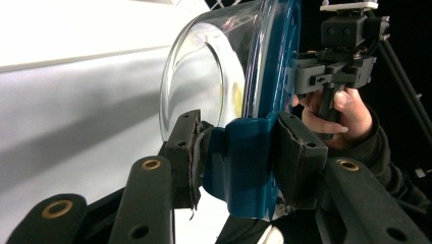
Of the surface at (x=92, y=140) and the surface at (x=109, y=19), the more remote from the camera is the surface at (x=109, y=19).
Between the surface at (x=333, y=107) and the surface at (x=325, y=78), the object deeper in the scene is the surface at (x=333, y=107).
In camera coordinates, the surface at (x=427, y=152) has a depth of 102 cm.
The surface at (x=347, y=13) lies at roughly 24 cm from the camera.
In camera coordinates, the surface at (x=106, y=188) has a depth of 20 cm.
